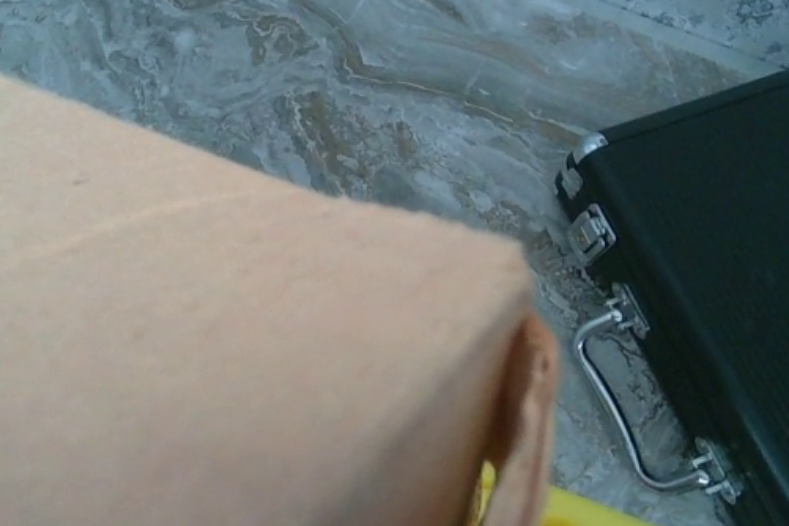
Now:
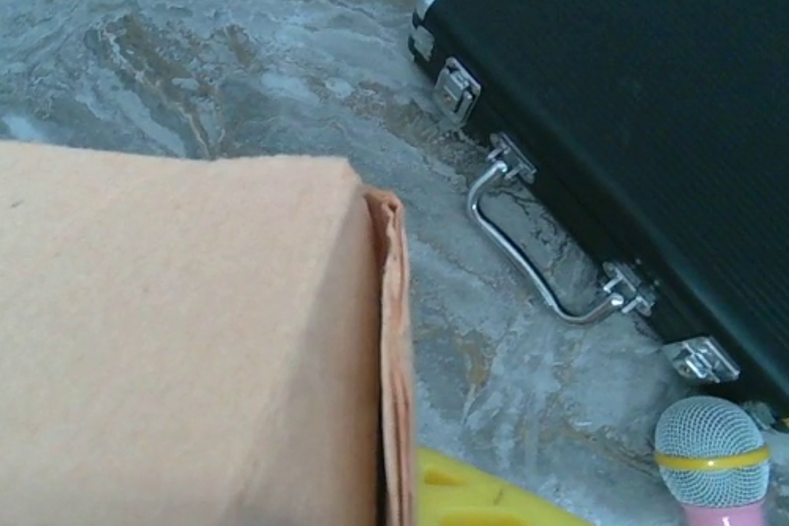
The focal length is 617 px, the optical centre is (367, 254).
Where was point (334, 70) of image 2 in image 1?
[481, 183]
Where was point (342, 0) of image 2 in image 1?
[504, 124]
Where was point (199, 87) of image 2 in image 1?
[358, 168]
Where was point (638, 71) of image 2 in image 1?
[775, 264]
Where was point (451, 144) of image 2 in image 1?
[572, 279]
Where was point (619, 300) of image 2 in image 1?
[705, 479]
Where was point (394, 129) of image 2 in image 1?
[522, 252]
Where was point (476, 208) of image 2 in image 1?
[581, 347]
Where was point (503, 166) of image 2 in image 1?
[618, 315]
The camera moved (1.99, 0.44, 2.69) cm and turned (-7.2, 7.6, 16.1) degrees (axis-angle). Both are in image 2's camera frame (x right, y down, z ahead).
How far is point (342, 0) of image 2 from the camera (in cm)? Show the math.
Same point in image 1: (504, 124)
Lens distortion: small
Corrected for the turn = (504, 124) rotated by (7.2, -7.6, -16.1) degrees = (372, 22)
Parallax in x = 372 - 342 = 30 px
Pixels from centre = 372 - 367 = 5 px
Depth = (focal length * move right - pixels from centre * move ahead) / parallax = (617 * 1.99 - 5 * 2.69) / 30 = (1227.83 - 13.45) / 30 = 1214.38 / 30 = 40.5 cm
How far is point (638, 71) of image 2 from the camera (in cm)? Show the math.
Same point in image 1: (775, 264)
Lens distortion: small
Corrected for the turn = (775, 264) rotated by (7.2, -7.6, -16.1) degrees = (650, 93)
Parallax in y = 93 - 71 = 22 px
Pixels from centre = 93 - 254 = -161 px
Depth = (focal length * move down - pixels from centre * move ahead) / parallax = (617 * 0.44 - (-161) * 2.69) / 22 = (271.48 - (-433.09)) / 22 = 704.57 / 22 = 32.0 cm
